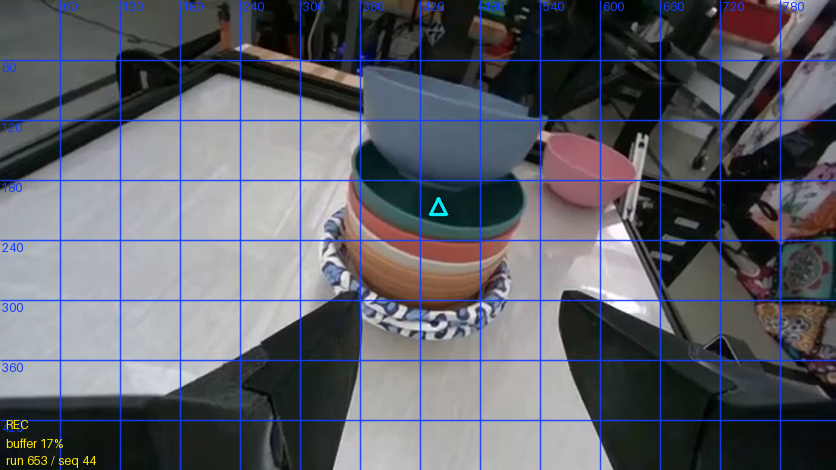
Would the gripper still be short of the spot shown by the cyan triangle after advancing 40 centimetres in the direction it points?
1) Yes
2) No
2)
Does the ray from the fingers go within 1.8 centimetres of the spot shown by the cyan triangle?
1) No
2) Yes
1)
